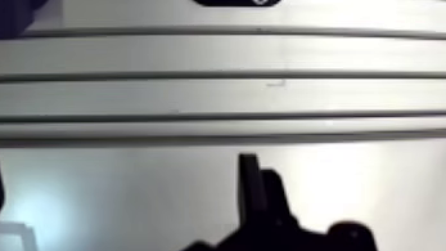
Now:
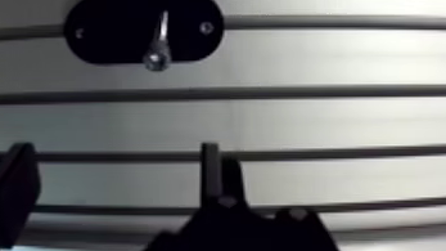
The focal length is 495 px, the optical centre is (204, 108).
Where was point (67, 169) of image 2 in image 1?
[167, 84]
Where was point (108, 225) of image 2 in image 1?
[190, 130]
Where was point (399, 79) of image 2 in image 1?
[384, 26]
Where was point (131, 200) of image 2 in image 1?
[211, 108]
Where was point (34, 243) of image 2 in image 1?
[131, 147]
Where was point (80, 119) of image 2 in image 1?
[183, 46]
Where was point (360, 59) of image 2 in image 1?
[361, 13]
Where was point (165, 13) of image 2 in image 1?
out of view
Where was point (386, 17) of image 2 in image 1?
out of view
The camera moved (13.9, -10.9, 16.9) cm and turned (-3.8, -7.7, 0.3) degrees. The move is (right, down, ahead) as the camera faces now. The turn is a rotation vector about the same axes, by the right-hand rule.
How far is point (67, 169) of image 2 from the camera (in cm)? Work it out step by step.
Match in image 1: (167, 84)
Lens distortion: too large to triangulate
Depth by eye ~ 37.3 cm
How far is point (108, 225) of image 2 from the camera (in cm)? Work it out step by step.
Match in image 1: (190, 130)
Lens distortion: small
Corrected for the turn = (190, 130) rotated by (3.8, 7.7, -0.3) degrees = (257, 97)
Shift in x = 257 - 108 = 149 px
Pixels from centre = 257 - 204 = 53 px
Depth = (focal length * move right - pixels from centre * move ahead) / shift = (495 * 13.9 - 53 * 16.9) / 149 = (6880.5 - 895.7) / 149 = 5984.8 / 149 = 40.2 cm
